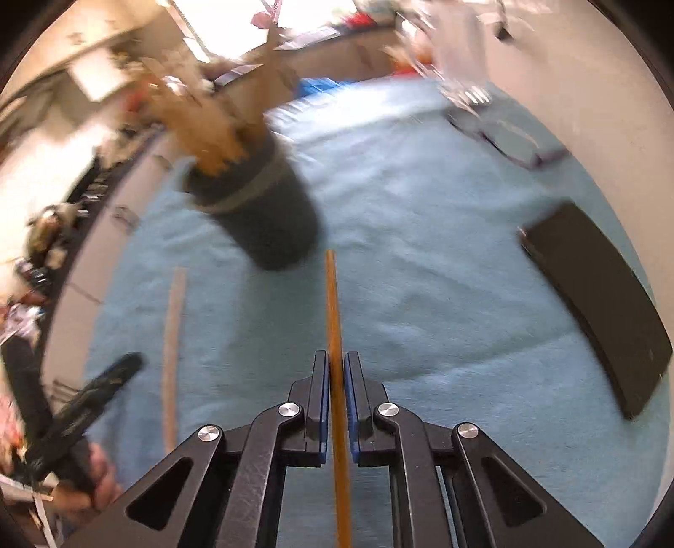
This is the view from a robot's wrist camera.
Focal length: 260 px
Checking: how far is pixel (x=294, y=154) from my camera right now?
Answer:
29.3 cm.
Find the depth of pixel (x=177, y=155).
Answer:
113.7 cm.
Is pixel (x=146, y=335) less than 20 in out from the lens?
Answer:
Yes.
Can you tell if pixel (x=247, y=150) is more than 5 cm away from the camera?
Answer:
Yes.
